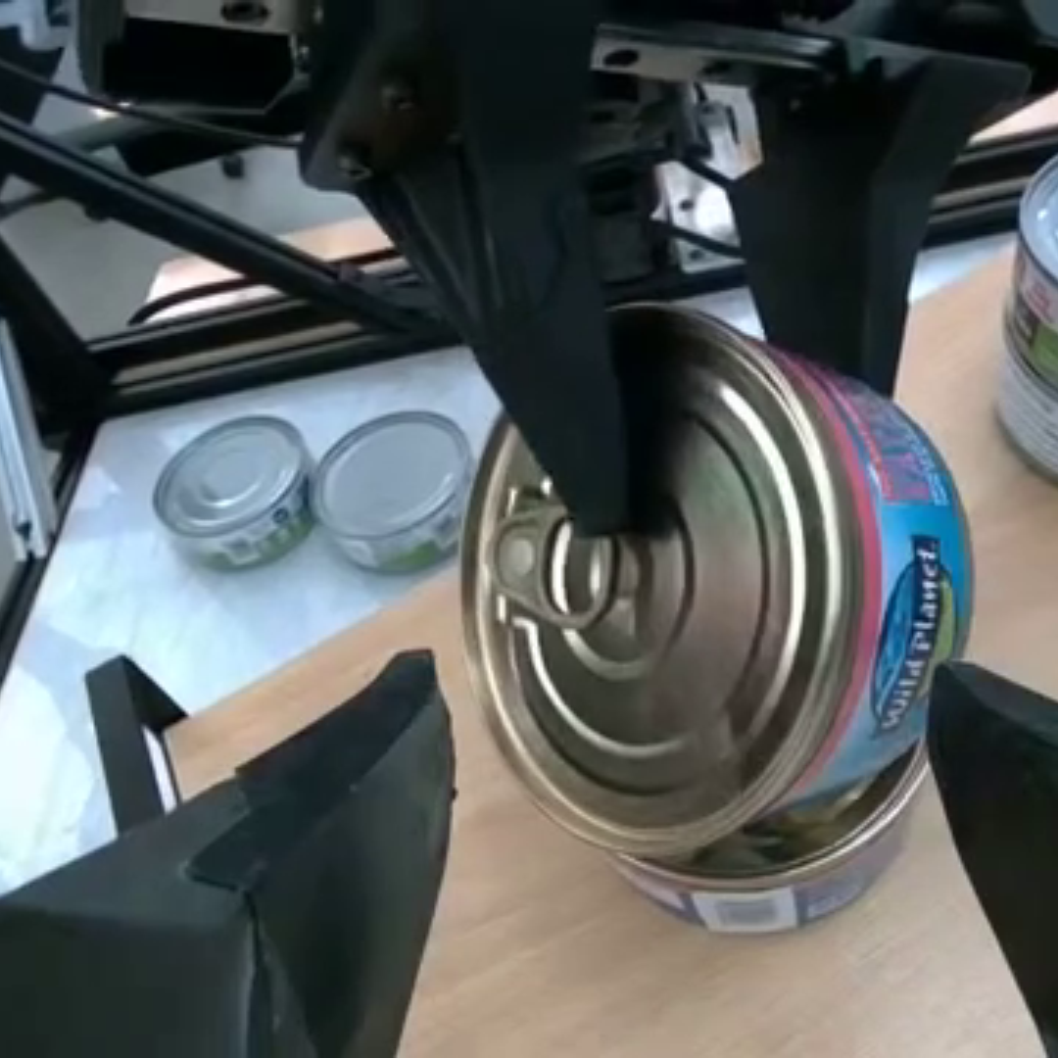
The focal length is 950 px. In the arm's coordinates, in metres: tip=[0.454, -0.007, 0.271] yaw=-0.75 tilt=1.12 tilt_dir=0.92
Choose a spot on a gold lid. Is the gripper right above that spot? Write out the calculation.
Gold lid: at (674, 648)
Going straight down, the gripper lands at: (781, 1011)
Error right in the picture ≈ -0.007 m
Error up in the picture ≈ 0.026 m
Picture right, in the arm's axes = (cos(yaw), sin(yaw)) = (cos(-0.75), sin(-0.75)) = (0.732, -0.682)
Picture up, in the arm's axes = (-sin(yaw), cos(yaw)) = (0.682, 0.732)
Move = error right × picture right + error up × picture up = -0.007 × (0.732, -0.682) + 0.026 × (0.682, 0.732) = (0.013, 0.024) m
New position = tip + move = (0.454, -0.007) + (0.013, 0.024) = (0.467, 0.017) m
Distance to move = √(0.013² + 0.024²) = 0.027 m
Lined up (within 0.02 m)? 0.027 ≥ 0.02, so no
